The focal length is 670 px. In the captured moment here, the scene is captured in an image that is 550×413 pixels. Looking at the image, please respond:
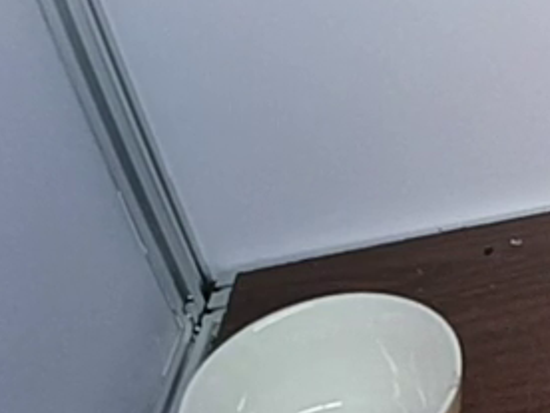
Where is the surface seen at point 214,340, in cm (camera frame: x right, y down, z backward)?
(-4.4, 9.5, -47.0)

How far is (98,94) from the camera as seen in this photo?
1.531 ft

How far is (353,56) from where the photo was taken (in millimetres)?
452

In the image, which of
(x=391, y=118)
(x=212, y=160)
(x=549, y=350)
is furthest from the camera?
(x=212, y=160)

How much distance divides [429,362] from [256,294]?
8.47 inches

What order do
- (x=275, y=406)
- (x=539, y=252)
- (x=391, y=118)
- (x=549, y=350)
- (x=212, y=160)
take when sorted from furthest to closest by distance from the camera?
1. (x=212, y=160)
2. (x=391, y=118)
3. (x=539, y=252)
4. (x=549, y=350)
5. (x=275, y=406)

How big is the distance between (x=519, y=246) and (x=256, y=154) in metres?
0.199

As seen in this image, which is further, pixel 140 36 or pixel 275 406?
pixel 140 36

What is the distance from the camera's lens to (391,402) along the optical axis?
0.940 ft

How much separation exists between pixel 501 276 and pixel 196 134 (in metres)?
0.241

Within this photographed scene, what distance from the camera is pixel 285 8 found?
44.6cm

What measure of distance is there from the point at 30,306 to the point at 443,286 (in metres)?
0.245

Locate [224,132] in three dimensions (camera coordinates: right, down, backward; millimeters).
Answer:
(-37, -54, -491)

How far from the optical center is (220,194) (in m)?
0.512

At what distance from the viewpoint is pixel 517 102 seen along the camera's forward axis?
444mm

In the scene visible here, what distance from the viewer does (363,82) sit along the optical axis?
45.8 centimetres

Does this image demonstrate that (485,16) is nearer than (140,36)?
Yes

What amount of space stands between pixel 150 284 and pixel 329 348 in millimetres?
226

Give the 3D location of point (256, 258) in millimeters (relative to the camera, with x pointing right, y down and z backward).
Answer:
(-15, 41, -530)

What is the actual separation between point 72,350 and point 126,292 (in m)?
0.086

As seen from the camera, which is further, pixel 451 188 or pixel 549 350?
pixel 451 188

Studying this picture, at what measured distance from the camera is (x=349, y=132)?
0.475 meters

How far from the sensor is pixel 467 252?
431mm
